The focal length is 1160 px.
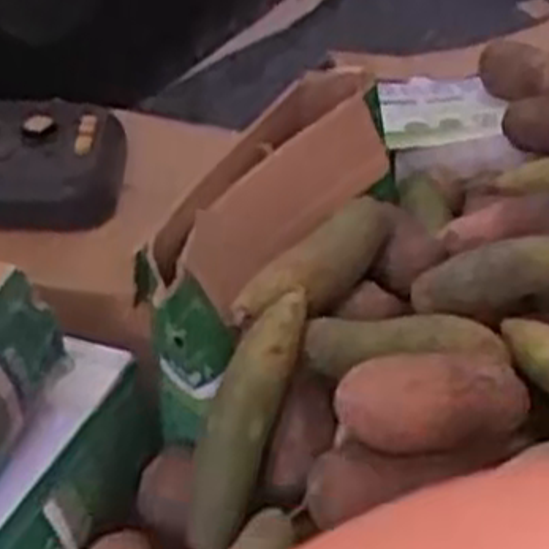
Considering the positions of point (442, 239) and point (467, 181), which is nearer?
point (442, 239)

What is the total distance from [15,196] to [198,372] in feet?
1.215

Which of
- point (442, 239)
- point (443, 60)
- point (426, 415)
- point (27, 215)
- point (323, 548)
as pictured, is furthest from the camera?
point (443, 60)

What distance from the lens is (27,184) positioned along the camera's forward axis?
1250 millimetres

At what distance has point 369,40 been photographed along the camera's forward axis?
8.136 ft

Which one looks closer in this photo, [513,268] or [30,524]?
[30,524]

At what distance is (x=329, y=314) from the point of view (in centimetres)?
104.5

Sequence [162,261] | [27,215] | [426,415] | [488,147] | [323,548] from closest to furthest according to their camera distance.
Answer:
[323,548] < [426,415] < [162,261] < [27,215] < [488,147]

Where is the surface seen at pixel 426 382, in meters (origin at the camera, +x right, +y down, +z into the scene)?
(0.117, 0.083, 0.895)

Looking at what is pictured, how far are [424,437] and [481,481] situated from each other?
58.1 cm

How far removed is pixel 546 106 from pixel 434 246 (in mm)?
340

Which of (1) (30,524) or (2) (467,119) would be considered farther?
(2) (467,119)

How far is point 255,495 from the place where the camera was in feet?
3.123

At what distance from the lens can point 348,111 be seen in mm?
1233

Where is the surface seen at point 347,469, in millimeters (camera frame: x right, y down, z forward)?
(57, 151, 919)

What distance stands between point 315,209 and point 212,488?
40.0cm

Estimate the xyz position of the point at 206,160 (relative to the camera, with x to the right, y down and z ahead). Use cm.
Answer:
(-8.0, -13.5, 137.8)

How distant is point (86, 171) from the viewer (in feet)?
4.060

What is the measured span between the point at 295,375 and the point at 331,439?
2.52 inches

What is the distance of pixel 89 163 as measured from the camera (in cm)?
123.4

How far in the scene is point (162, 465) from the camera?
1087mm

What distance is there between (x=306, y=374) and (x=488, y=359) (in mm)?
155

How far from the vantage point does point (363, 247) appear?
1.047 meters
